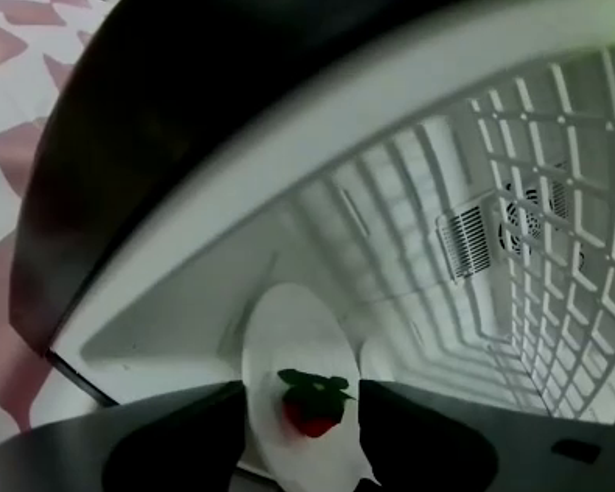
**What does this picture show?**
A wrist or gripper camera looks into a pale, fridge-like compartment, with a red object with a green leafy top on a white surface between dark gripper fingers.

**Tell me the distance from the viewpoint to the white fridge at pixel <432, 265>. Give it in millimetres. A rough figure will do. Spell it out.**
two hundred fifty-four millimetres

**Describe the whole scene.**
The view looks into a pale, box-like interior with ridged walls, vents and a white lattice rack on the right. Two dark gripper fingers at the bottom frame a red item with green leaves, resting on a white rounded surface. Outside the compartment, at the left, is a pink and white patterned surface.

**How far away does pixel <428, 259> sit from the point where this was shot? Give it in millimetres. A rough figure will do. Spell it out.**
two hundred fifty-one millimetres

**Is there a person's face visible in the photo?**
No, there is no face in view.

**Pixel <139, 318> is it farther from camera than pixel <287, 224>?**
no

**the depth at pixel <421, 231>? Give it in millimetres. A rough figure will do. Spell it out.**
two hundred thirty-seven millimetres

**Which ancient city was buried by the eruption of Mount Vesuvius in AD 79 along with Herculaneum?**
Pompeii was buried along with Herculaneum.

